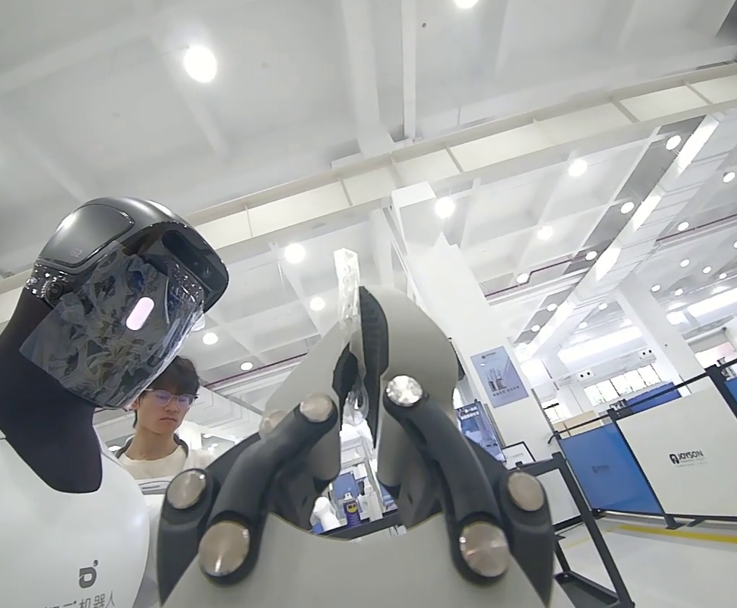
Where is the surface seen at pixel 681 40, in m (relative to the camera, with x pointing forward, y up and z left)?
(3.700, 3.144, -3.749)

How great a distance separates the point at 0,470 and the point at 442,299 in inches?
148.38

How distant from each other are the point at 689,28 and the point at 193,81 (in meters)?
5.73

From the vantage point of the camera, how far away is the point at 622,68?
3882 mm

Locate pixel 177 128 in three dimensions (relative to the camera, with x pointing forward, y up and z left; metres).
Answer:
(3.970, 2.022, 2.272)

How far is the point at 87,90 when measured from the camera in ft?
11.37

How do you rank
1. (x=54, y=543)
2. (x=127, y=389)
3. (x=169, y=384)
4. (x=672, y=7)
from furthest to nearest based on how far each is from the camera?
(x=672, y=7) > (x=169, y=384) > (x=127, y=389) > (x=54, y=543)

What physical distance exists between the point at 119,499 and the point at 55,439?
0.10 meters

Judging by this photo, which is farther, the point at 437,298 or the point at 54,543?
the point at 437,298

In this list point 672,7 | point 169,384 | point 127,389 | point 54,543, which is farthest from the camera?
point 672,7

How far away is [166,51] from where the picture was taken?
328.3 cm

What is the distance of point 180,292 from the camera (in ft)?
1.30

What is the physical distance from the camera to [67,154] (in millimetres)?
3902

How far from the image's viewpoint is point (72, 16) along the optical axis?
2.98 m

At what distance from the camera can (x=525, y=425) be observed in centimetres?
323.8

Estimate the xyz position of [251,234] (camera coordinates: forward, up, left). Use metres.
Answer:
(3.905, 0.721, 1.342)

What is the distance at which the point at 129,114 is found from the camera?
3.75 m

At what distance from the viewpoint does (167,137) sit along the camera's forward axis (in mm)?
4020

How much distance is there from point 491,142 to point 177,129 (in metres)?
3.63

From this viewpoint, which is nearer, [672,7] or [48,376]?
[48,376]

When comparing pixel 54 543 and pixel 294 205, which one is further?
pixel 294 205

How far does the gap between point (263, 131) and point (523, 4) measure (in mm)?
3148

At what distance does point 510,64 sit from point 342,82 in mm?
1948
